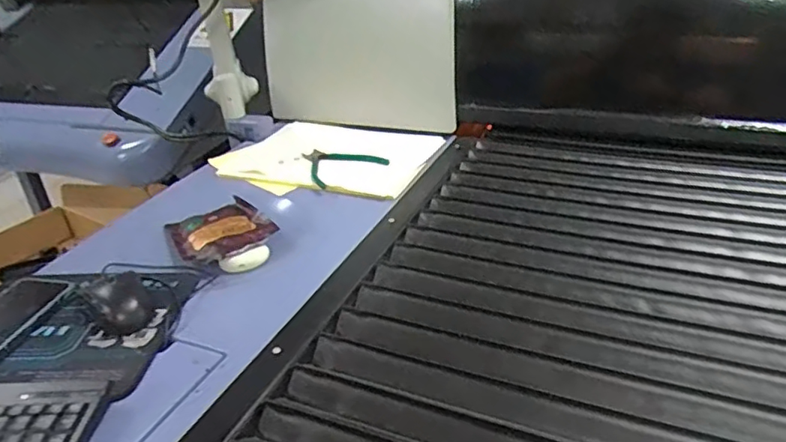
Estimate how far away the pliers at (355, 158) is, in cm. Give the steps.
Edges: (316, 185), (387, 159)
Physical size across the view ≈ 12.3 cm
Apparent size = sqrt((387 - 316)^2 + (185 - 159)^2) = 76 px
Focal length ≈ 600 px
Distance = focal length * physical size / apparent size = 600 * 12.3 / 76 = 97.1 cm
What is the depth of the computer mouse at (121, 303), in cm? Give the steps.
Edges: (104, 274), (136, 332)
Physical size across the view ≈ 7.2 cm
Apparent size = sqrt((136 - 104)^2 + (332 - 274)^2) = 66 px
Distance = focal length * physical size / apparent size = 600 * 7.2 / 66 = 65.5 cm
